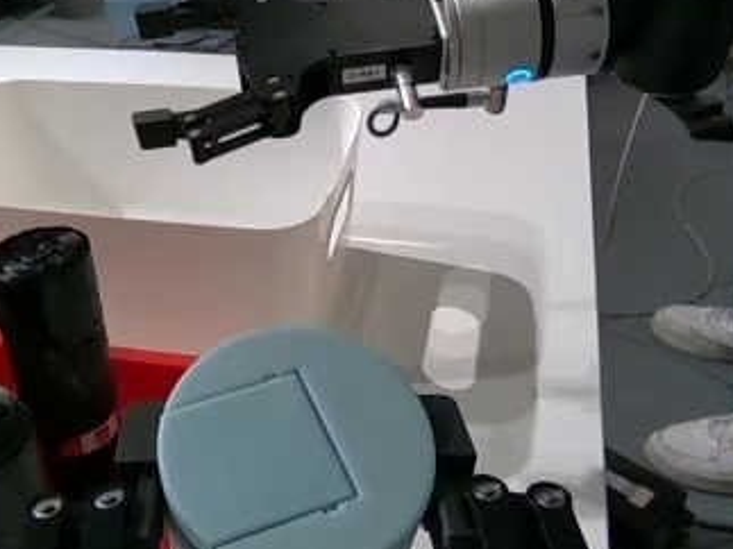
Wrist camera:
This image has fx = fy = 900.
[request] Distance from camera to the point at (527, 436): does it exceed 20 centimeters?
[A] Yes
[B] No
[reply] [A]
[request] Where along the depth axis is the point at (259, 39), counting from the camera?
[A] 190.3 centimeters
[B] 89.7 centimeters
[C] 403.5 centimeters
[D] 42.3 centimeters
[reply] [D]
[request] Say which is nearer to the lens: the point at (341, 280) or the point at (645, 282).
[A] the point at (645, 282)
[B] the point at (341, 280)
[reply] [B]
